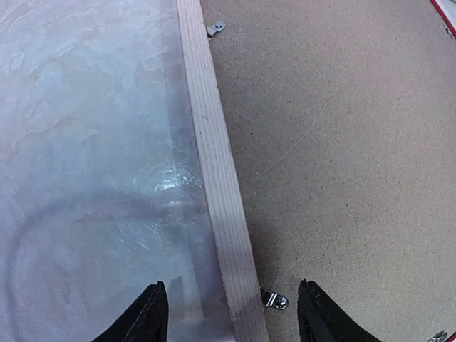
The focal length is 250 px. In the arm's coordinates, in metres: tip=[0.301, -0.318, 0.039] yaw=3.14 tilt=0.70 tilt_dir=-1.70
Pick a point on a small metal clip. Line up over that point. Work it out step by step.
Small metal clip: at (273, 299)
Where the gripper would land: (228, 289)
Offset right in the image ≈ 0.025 m
Offset up in the image ≈ -0.011 m
Image right, in the arm's axes = (cos(yaw), sin(yaw)) = (cos(3.14), sin(3.14)) = (-1.000, 0.002)
Image up, in the arm's axes = (-sin(yaw), cos(yaw)) = (-0.002, -1.000)
Move = offset right × image right + offset up × image up = 0.025 × (-1.000, 0.002) + (-0.011) × (-0.002, -1.000) = (-0.025, 0.011) m
Target = tip + move = (0.301, -0.318) + (-0.025, 0.011) = (0.276, -0.307) m
Length of the move = √((-0.025)² + 0.011²) = 0.027 m
Lined up before the move (within 0.02 m)? 0.027 ≥ 0.02, so no
